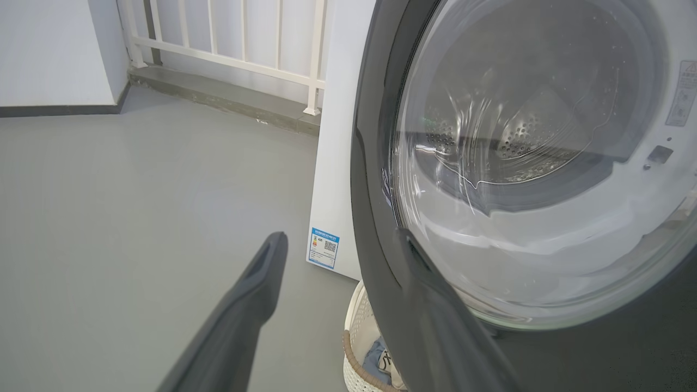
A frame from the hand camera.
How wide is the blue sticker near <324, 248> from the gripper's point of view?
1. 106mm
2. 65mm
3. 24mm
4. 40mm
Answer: 2
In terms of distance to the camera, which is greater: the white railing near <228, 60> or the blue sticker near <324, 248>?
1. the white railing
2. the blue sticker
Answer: 1
